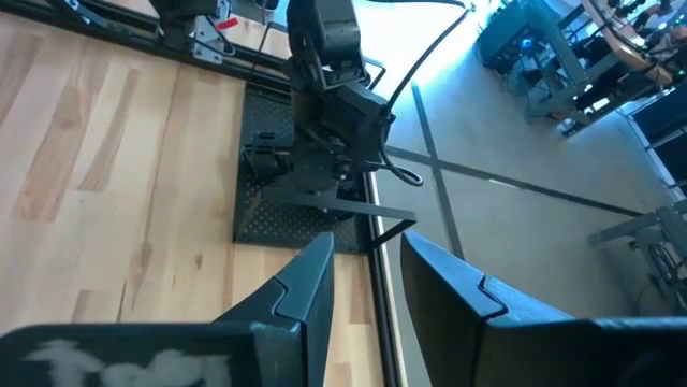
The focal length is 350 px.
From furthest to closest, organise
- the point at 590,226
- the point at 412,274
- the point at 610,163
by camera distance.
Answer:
1. the point at 610,163
2. the point at 590,226
3. the point at 412,274

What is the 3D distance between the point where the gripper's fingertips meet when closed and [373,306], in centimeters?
49.3

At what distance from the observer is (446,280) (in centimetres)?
7.5

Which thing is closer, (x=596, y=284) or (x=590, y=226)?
(x=596, y=284)

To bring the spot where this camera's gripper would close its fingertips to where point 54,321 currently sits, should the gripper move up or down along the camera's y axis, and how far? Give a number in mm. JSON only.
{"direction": "down", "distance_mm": 126}

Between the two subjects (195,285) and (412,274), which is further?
(195,285)

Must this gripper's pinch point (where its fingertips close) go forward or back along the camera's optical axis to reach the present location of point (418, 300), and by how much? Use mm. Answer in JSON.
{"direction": "back", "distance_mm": 19}

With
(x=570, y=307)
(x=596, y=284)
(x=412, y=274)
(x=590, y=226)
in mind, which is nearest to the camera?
(x=412, y=274)

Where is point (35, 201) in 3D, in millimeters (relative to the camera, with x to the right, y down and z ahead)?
(-377, 13, 426)

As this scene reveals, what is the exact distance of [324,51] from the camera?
373 mm

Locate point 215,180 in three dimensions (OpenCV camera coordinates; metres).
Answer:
(-0.200, -0.017, 0.550)

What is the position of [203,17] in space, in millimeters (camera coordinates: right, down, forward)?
(-255, -318, 639)

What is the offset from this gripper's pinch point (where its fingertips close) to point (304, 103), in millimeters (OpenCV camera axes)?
(-57, -124, 317)

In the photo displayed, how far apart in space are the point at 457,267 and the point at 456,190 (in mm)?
2260

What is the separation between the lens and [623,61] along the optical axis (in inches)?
106.16

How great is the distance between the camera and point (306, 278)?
0.243 ft

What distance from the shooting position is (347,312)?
54.6 cm

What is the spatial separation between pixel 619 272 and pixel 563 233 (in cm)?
58.9

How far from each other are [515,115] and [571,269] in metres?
1.447

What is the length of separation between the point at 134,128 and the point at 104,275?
0.747 ft

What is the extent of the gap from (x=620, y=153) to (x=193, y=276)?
4849 millimetres

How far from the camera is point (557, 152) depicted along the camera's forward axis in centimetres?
319.1

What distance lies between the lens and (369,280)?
1.946 feet

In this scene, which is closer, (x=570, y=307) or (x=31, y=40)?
(x=31, y=40)

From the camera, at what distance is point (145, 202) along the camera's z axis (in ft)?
1.594

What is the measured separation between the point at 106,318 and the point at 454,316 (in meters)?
0.462

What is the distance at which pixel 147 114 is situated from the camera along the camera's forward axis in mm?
550
